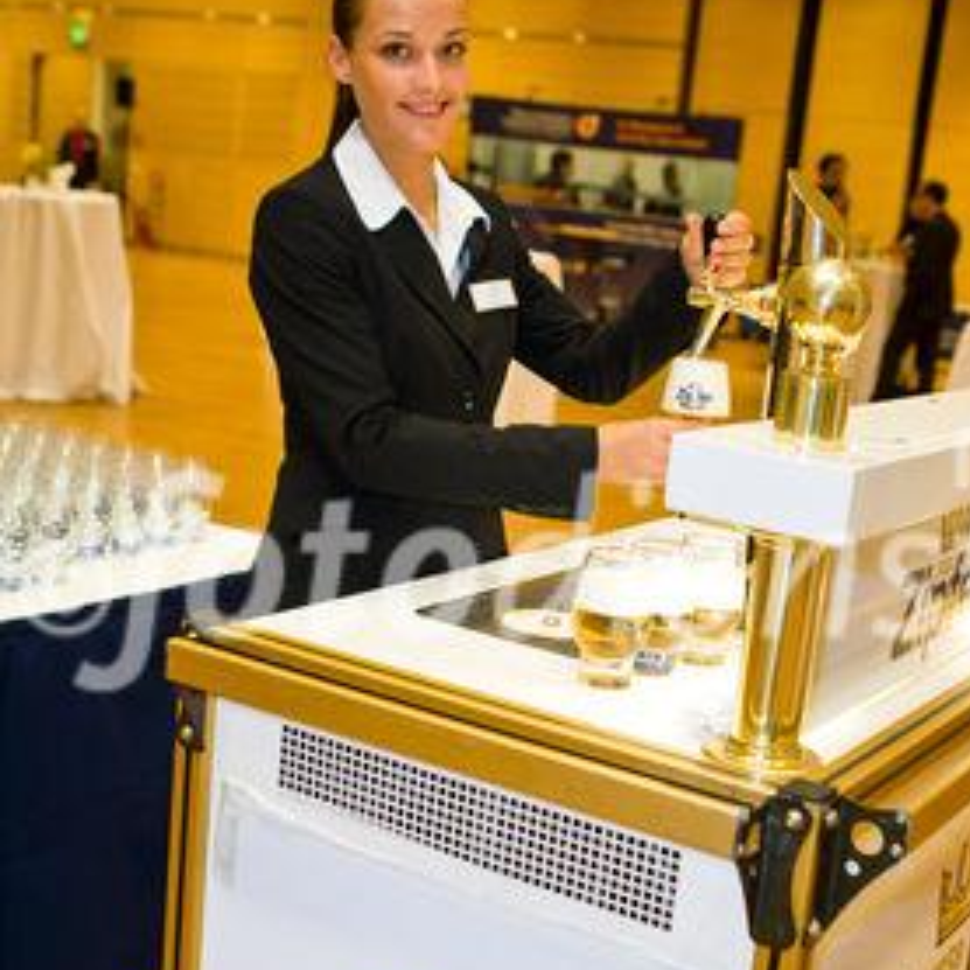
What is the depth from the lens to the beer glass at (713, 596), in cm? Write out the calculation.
Edges: (717, 530), (711, 665)
True span across the view ≈ 13.6 cm
Span in the image = √((717 − 711)² + (665 − 530)²) = 135 px
Focal length ≈ 1540 px
Depth = focal length × true span ÷ span in the image = 1540 × 13.6 ÷ 135 = 155.1 cm
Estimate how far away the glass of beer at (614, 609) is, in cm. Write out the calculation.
Edges: (624, 548), (593, 685)
True span across the view ≈ 12.6 cm
Span in the image = √((624 − 593)² + (685 − 548)²) = 140 px
Depth = focal length × true span ÷ span in the image = 1540 × 12.6 ÷ 140 = 138.6 cm
